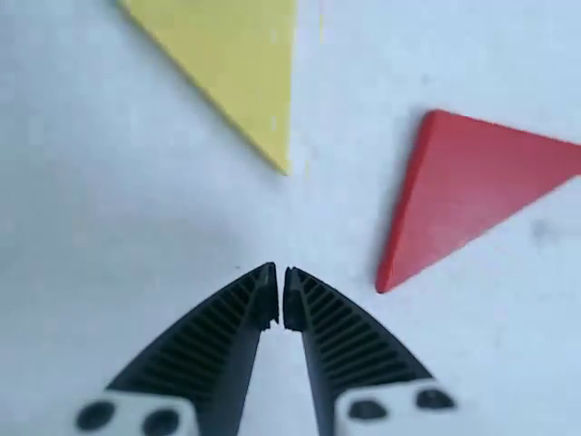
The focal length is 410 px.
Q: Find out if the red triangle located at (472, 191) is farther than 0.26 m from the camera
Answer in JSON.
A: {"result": false}
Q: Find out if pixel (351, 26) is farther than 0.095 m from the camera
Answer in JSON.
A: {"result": true}
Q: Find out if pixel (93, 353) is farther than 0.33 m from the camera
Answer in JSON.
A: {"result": false}
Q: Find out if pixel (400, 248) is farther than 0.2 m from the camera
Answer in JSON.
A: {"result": false}
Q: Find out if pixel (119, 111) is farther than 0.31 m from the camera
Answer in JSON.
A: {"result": false}
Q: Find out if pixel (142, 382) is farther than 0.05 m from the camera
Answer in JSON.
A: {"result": true}
